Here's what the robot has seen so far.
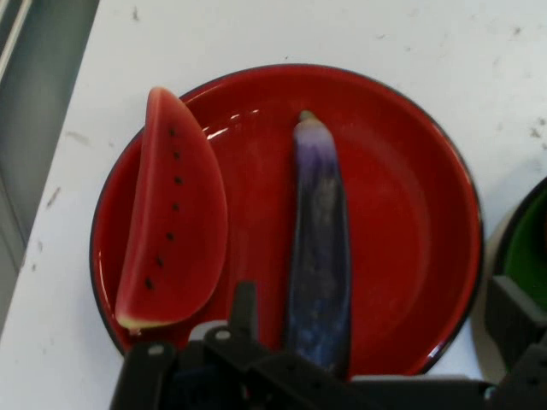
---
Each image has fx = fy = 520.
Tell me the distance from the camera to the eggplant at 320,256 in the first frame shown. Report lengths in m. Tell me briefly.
Maybe 0.299 m.
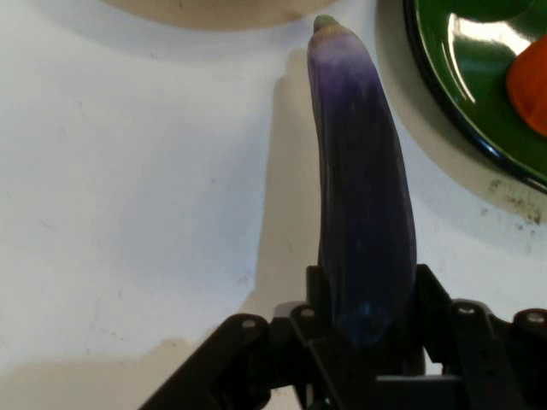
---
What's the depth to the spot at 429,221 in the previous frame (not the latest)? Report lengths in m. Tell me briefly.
0.330 m or so.
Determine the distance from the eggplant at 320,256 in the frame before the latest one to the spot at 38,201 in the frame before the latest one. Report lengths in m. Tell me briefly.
About 0.244 m, straight-line.
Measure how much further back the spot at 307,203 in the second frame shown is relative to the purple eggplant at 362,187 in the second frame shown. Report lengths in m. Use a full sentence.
The spot at 307,203 in the second frame shown sits 0.110 m further back.
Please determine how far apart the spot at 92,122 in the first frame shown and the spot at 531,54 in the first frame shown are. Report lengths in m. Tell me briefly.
Roughly 0.339 m in a straight line.
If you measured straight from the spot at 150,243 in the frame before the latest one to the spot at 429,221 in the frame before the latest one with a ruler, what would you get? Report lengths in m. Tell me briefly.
Looks like 0.173 m.
